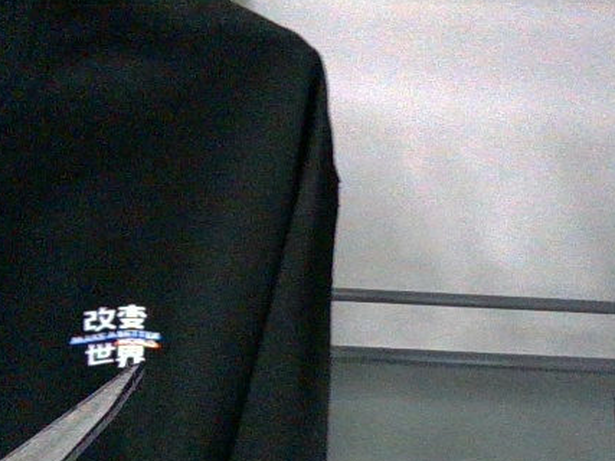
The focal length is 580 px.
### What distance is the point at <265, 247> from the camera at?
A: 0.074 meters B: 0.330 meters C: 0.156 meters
B

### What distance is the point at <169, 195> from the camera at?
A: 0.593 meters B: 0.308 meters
B

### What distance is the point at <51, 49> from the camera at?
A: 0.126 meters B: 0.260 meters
B

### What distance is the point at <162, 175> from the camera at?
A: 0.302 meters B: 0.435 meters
A

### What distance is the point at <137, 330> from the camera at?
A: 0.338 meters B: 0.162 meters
A

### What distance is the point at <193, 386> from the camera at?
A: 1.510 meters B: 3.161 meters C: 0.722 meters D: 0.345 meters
D

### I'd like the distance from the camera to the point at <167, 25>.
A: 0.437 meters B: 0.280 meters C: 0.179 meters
B

